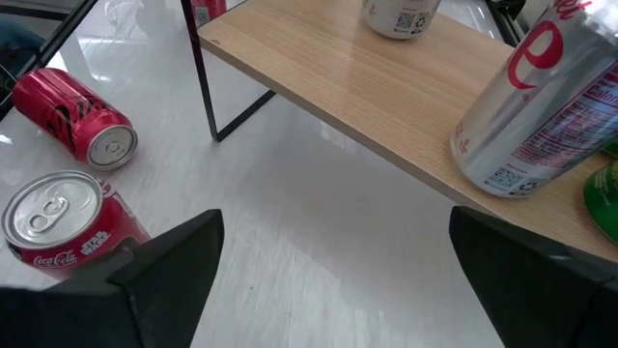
Moving the silver can at (x=400, y=18) horizontally to reach the red can at (x=54, y=101): right or left?
=> left
If the robot picked up the silver can at (x=400, y=18), which way would it have to carry it in the image to reach the red can at (x=54, y=101), down or up?
=> down
